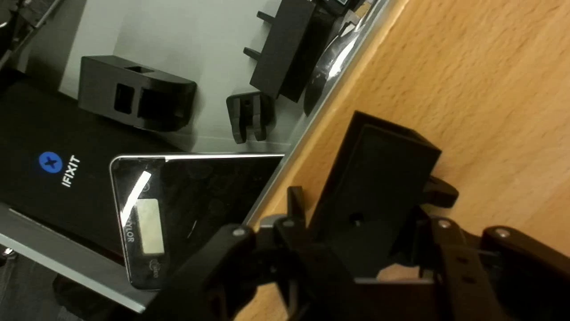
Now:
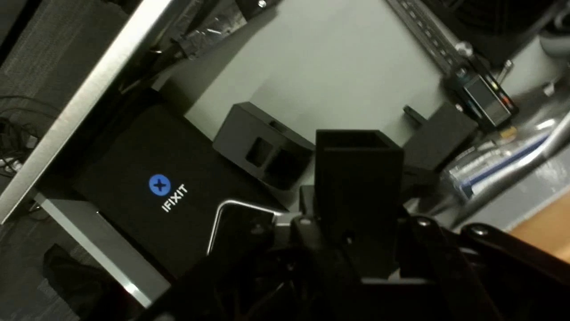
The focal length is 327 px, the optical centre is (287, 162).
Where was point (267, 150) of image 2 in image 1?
[132, 95]
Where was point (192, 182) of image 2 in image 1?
[82, 151]
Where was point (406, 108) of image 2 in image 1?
[259, 13]
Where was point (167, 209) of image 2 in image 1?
[68, 184]
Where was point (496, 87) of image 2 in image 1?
out of view
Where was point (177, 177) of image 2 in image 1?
[65, 150]
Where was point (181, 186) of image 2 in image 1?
[72, 157]
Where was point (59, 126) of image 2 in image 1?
out of view
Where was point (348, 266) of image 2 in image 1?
on the gripper
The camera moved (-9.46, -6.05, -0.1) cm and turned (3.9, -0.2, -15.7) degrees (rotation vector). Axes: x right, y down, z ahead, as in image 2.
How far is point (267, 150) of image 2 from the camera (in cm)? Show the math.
In image 1: (132, 95)
Lens distortion: small
Without the rotation = (132, 95) rotated by (-3.9, 0.2, 15.7) degrees = (156, 79)
Shift in x = 156 - 267 = -111 px
Pixels from centre = 156 - 287 = -131 px
Depth = (focal length * move right - pixels from centre * move ahead) / shift = (327 * (-9.46) - (-131) * (-0.1)) / (-111) = (-3093.42 - 13.1) / (-111) = -3106.52 / (-111) = 28.0 cm
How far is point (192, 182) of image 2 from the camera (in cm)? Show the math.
In image 1: (82, 151)
Lens distortion: small
Without the rotation = (82, 151) rotated by (-3.9, 0.2, 15.7) degrees = (92, 118)
Shift in x = 92 - 192 = -100 px
Pixels from centre = 92 - 287 = -195 px
Depth = (focal length * move right - pixels from centre * move ahead) / shift = (327 * (-9.46) - (-195) * (-0.1)) / (-100) = (-3093.42 - 19.5) / (-100) = -3112.92 / (-100) = 31.1 cm
